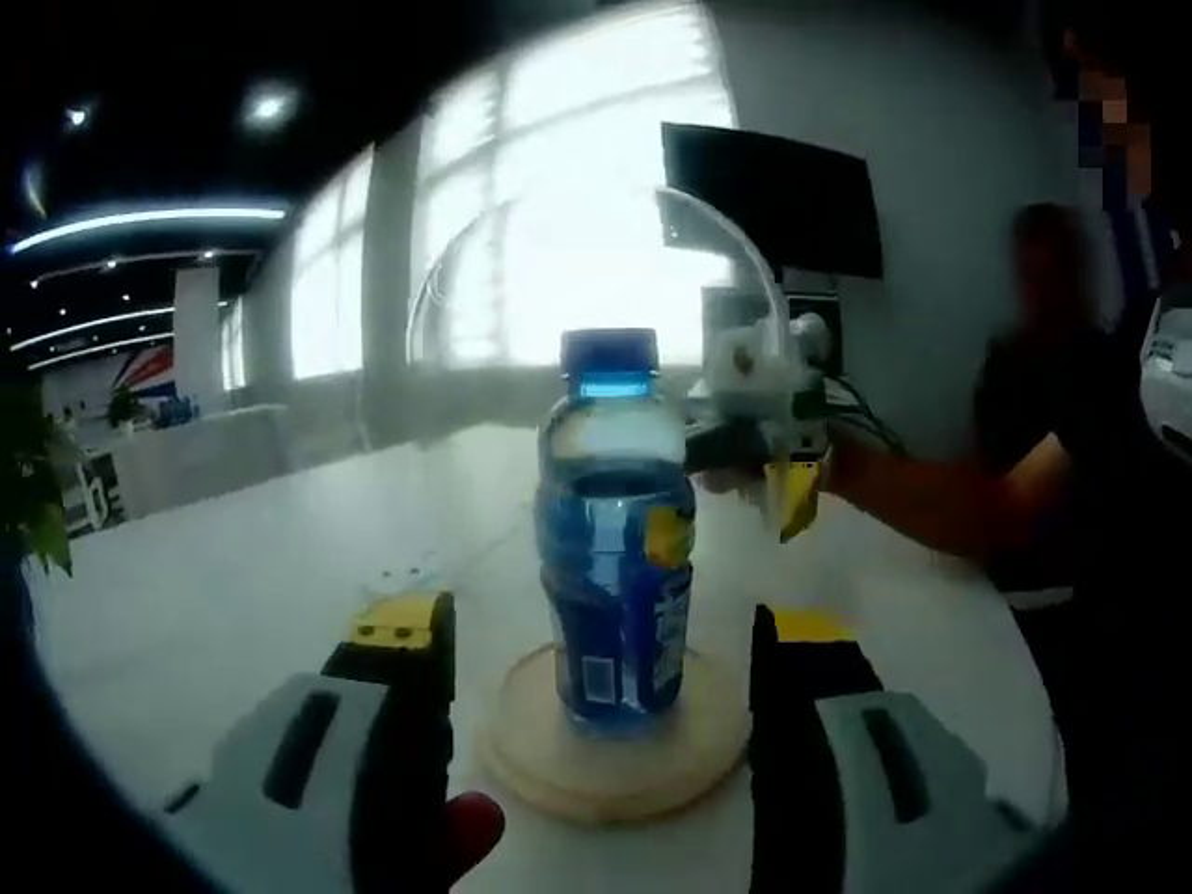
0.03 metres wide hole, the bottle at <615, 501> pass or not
no

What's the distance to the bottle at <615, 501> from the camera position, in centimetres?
approximately 14.1 centimetres

